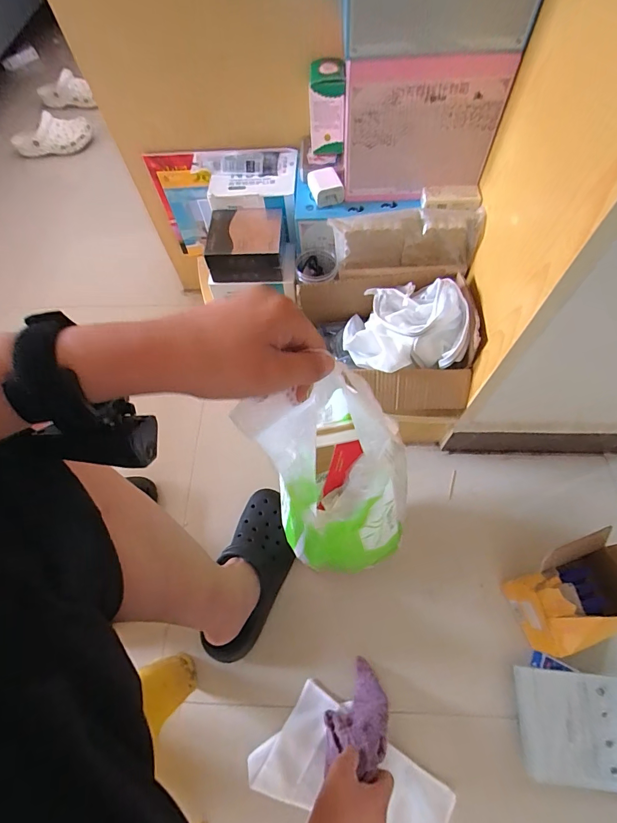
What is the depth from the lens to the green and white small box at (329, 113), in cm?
58.5
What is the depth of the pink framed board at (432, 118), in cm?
50.8
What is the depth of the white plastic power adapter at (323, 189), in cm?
59.3
